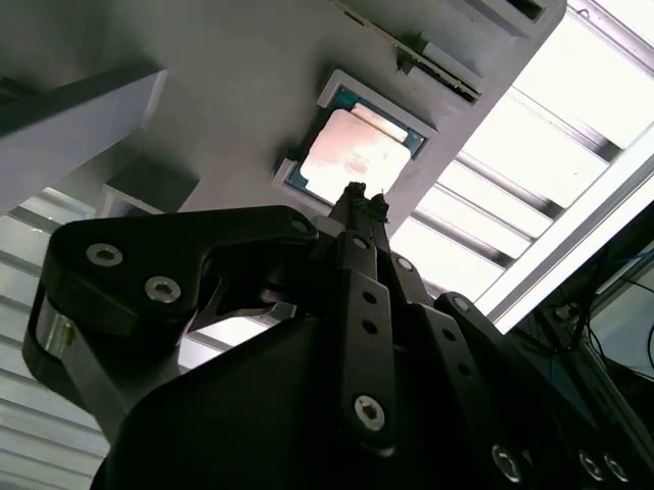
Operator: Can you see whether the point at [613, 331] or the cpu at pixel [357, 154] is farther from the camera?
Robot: the point at [613, 331]
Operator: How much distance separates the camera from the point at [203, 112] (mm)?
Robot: approximately 199 mm
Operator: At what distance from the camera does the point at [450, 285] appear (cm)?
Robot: approximately 25.8 cm
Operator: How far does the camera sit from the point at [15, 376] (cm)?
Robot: approximately 32.0 cm
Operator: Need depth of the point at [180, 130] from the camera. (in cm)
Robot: approximately 20.4 cm
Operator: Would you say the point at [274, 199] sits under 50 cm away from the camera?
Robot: yep
